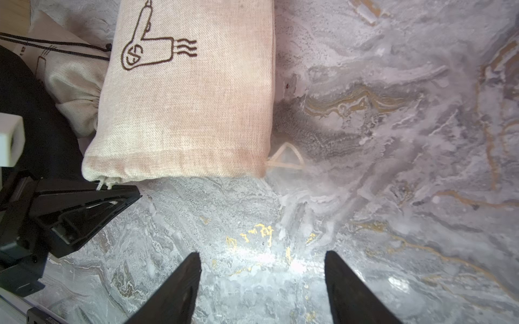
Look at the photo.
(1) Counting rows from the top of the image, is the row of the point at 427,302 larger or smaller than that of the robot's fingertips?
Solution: larger
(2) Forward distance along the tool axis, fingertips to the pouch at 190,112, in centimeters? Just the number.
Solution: 8.4
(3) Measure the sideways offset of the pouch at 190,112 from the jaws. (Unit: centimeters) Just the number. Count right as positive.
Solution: -5.7
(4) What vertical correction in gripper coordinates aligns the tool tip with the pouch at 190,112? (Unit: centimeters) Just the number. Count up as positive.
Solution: 5.4
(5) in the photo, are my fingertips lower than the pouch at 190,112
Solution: yes
